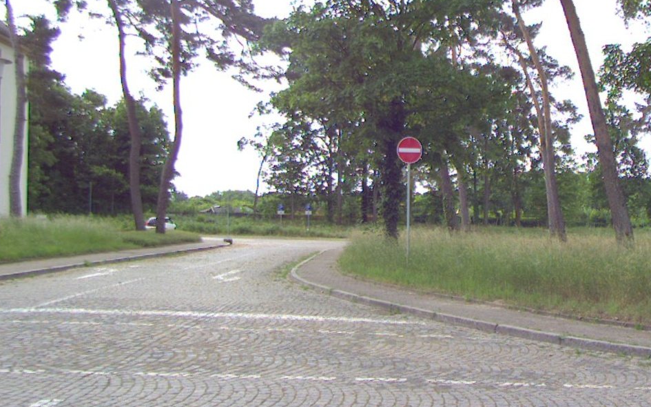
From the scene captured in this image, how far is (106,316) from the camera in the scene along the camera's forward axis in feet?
33.7

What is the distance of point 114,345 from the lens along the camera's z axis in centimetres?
817

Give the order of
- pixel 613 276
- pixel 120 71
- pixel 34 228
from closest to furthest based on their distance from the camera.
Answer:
pixel 613 276 < pixel 34 228 < pixel 120 71

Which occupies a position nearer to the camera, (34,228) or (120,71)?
(34,228)

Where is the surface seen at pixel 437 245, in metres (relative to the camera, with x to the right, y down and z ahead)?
(2.53, 0.90, 14.98)

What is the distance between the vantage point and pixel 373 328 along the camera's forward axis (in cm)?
966

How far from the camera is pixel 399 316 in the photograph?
36.5 feet

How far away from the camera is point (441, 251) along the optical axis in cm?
1434

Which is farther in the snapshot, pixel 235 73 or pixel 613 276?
pixel 235 73

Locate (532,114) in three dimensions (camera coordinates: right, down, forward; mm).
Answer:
(15514, -6373, 49339)

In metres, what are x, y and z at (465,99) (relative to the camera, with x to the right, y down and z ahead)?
(4.06, -2.88, 19.31)

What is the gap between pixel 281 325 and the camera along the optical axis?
9.88 meters

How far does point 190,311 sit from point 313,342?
3174 millimetres

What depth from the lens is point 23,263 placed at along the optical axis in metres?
19.0

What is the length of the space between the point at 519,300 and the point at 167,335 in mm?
5944

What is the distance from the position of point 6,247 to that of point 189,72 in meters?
26.3

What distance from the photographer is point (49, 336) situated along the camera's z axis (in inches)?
337

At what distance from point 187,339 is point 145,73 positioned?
34992mm

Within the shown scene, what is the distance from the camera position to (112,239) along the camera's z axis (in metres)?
29.0

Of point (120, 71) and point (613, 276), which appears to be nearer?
point (613, 276)

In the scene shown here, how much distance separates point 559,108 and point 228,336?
44624mm

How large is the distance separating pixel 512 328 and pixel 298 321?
10.4 feet

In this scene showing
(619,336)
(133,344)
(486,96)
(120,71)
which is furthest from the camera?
(120,71)
